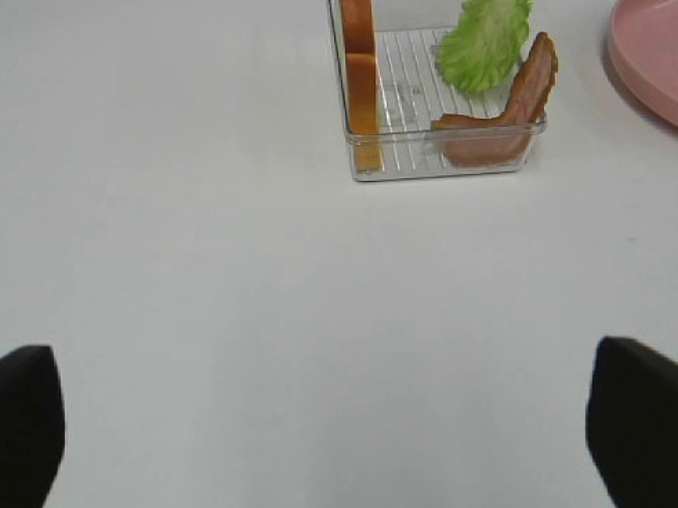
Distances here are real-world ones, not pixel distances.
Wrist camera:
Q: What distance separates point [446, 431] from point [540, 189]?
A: 19.1 cm
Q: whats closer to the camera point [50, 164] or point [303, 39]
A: Point [50, 164]
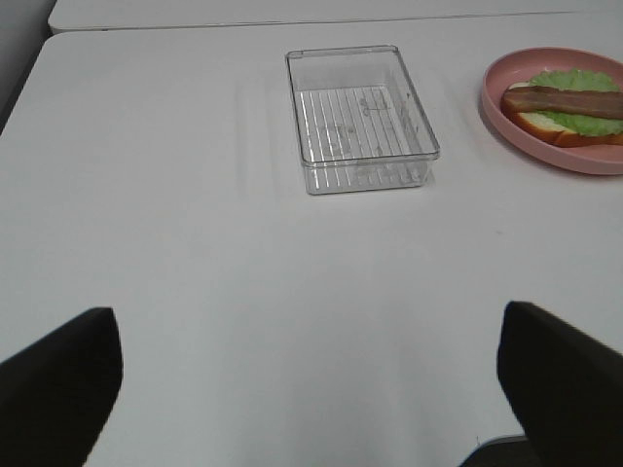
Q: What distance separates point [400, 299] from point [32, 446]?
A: 34.4 cm
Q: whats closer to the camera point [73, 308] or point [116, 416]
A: Point [116, 416]
